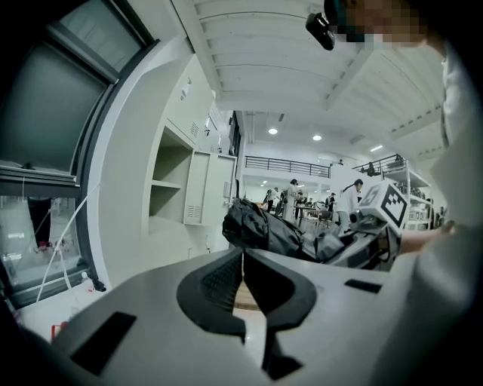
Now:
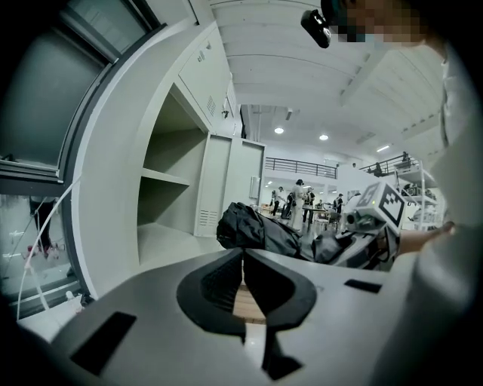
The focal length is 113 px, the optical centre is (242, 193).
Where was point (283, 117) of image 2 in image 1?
[276, 118]
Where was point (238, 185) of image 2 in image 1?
[214, 188]
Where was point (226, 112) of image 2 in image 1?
[207, 131]
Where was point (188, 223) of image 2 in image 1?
[179, 215]
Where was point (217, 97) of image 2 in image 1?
[199, 121]
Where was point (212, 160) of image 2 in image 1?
[196, 170]
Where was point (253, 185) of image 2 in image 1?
[226, 187]
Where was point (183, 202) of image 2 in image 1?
[175, 200]
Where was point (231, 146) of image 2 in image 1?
[209, 160]
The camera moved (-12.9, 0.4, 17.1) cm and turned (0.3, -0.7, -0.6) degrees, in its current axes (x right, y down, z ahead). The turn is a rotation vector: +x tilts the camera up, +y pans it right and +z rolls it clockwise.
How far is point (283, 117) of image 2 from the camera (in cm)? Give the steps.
In image 1: (276, 118)
Lens distortion: too large to triangulate
Depth ≈ 410.9 cm
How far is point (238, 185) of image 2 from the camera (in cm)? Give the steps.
In image 1: (214, 188)
Lens distortion: small
With the camera's turn undone = (214, 188) rotated by (-0.3, 0.7, 0.6) degrees = (216, 188)
Disparity in x = 216 − 238 = -22 px
Pixels from centre = 216 − 242 = -26 px
Depth = (focal length × move right − pixels from centre × move ahead) ÷ disparity = (113 × (-12.9) − (-26) × 17.1) ÷ (-22) = (-1457.7 − (-444.6)) ÷ (-22) = -1013.1 ÷ (-22) = 46.1 cm
